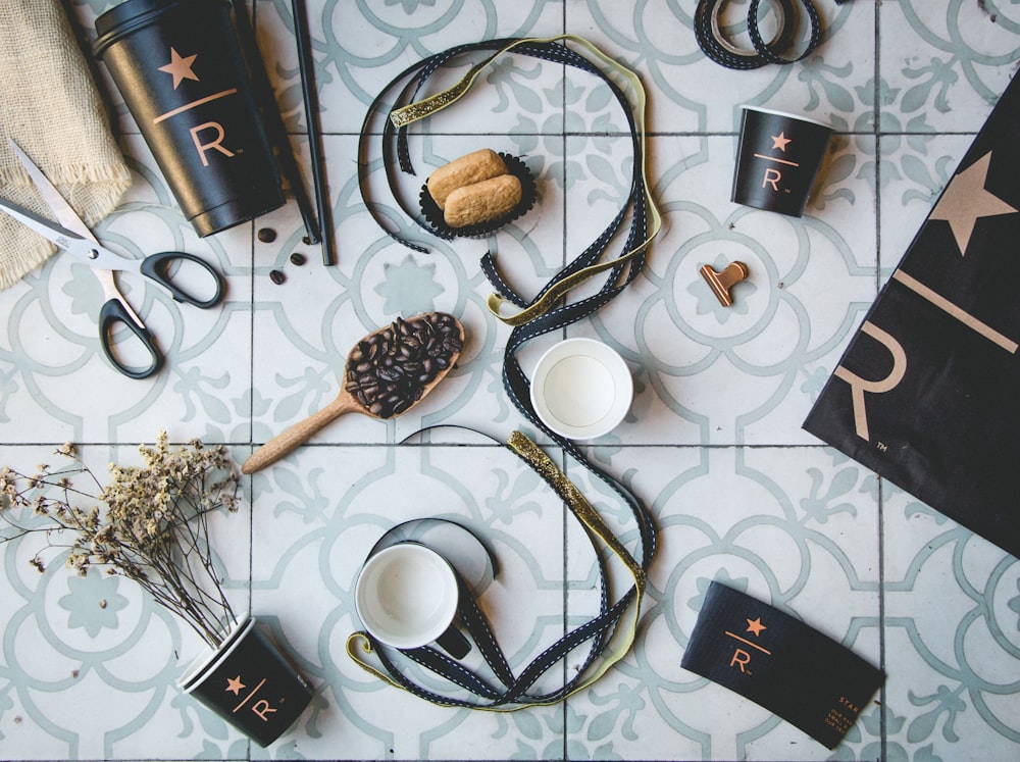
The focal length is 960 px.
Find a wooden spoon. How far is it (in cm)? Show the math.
Position in the image: (379, 377)
Endpoints: (243, 471), (459, 322)
Size in the image = √((459 - 243)² + (471 - 322)²) = 262 px
True size ≈ 16.4 cm
Distance = focal length × true size / size in the image = 960 × 16.4 / 262 = 60.1 cm
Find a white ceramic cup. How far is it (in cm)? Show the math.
Position in the image: (410, 599)
Endpoints: (371, 556), (461, 656)
Size in the image = √((461 - 371)² + (656 - 556)²) = 135 px
True size ≈ 8.4 cm
Distance = focal length × true size / size in the image = 960 × 8.4 / 135 = 59.7 cm
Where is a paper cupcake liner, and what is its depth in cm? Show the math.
Position in the image: (491, 223)
Endpoints: (428, 226), (534, 186)
Size in the image = √((534 - 428)² + (226 - 186)²) = 113 px
True size ≈ 7.1 cm
Distance = focal length × true size / size in the image = 960 × 7.1 / 113 = 60.3 cm
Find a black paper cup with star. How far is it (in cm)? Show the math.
Position in the image: (249, 683)
Endpoints: (206, 653), (297, 718)
Size in the image = √((297 - 206)² + (718 - 653)²) = 112 px
True size ≈ 6.7 cm
Distance = focal length × true size / size in the image = 960 × 6.7 / 112 = 57.4 cm
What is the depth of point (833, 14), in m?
0.61
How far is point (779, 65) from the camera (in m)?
0.61
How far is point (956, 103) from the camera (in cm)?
61.1
